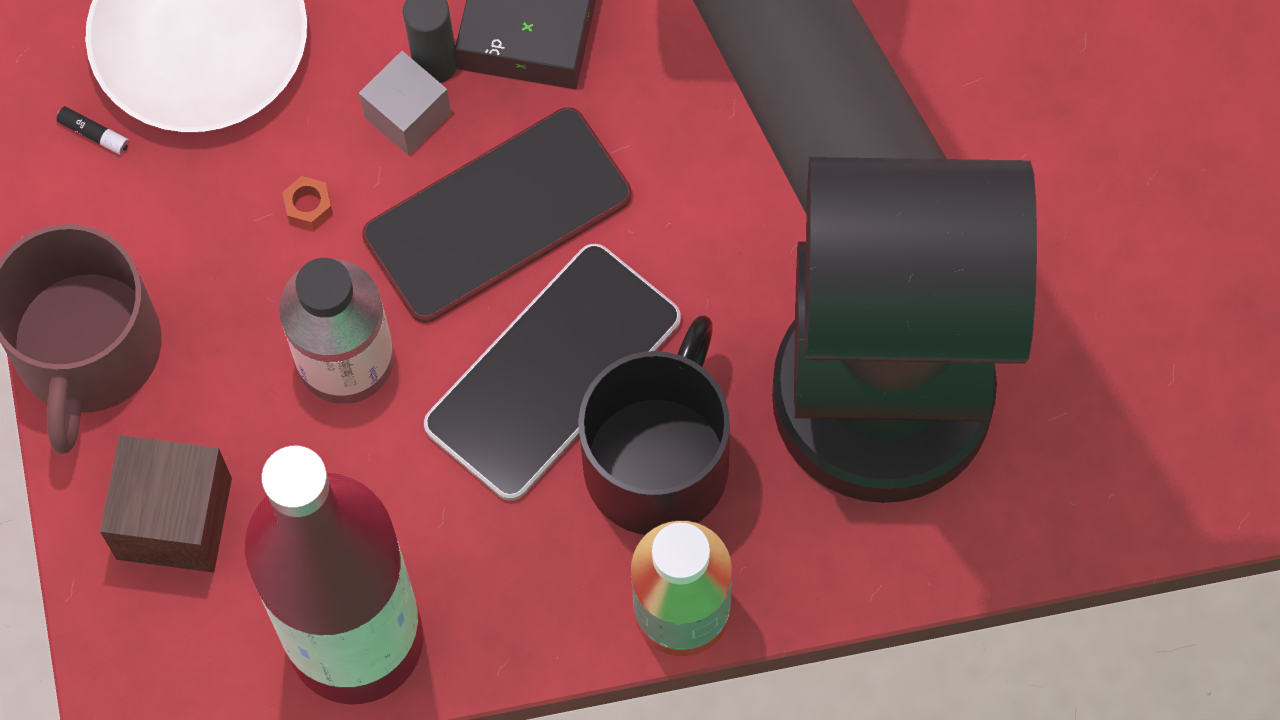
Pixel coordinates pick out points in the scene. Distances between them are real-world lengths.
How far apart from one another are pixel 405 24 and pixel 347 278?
184 mm

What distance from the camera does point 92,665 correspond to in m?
1.907

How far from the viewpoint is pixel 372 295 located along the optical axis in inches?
74.04

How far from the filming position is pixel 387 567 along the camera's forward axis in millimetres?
1727

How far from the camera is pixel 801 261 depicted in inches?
71.41

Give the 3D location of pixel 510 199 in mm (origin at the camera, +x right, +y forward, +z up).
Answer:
(-75, 1986, 93)

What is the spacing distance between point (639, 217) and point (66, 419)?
0.347 metres

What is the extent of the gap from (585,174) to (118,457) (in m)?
0.318

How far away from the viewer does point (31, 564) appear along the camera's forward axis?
2.882 meters

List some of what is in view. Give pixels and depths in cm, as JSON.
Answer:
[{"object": "block", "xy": [405, 103], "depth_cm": 197.6}, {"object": "bowl", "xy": [194, 57], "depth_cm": 202.4}]

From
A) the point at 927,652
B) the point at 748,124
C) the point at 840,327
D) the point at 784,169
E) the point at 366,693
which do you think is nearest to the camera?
the point at 840,327

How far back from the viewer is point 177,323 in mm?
1973

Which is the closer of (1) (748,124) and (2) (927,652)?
(1) (748,124)

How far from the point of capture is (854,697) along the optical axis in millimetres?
2832

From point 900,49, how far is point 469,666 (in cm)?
44.7

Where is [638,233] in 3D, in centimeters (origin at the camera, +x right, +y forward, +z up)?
(-0.1, 198.6, 7.3)

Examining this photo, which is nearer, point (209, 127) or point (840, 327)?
point (840, 327)

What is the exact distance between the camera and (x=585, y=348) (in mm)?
1955
